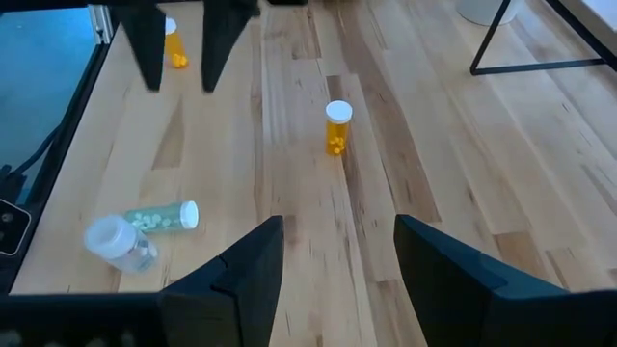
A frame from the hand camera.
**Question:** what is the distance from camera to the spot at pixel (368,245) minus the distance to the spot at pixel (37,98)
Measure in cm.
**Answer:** -10.6 cm

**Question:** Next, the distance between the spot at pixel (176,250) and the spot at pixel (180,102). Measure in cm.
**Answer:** 20.1 cm

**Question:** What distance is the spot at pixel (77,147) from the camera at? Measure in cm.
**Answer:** 35.9 cm

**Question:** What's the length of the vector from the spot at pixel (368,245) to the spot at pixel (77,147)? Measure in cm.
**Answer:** 35.0 cm

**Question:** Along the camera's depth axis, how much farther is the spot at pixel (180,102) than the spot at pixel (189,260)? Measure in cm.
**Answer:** 11.2 cm

